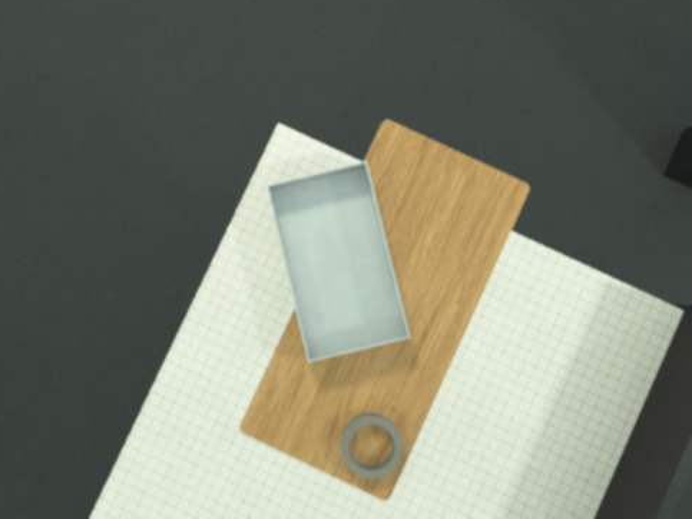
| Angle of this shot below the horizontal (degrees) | 88 |
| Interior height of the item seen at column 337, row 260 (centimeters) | 5.4 |
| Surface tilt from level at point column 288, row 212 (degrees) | 0 |
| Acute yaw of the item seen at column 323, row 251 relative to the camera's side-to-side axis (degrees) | 76 |
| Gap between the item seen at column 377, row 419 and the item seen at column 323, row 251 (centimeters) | 11.3 |
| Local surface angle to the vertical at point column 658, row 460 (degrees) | 0 |
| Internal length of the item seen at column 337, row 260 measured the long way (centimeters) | 29.1 |
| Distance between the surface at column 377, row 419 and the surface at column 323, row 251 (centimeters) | 29.5 |
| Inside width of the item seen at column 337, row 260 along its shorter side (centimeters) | 16.4 |
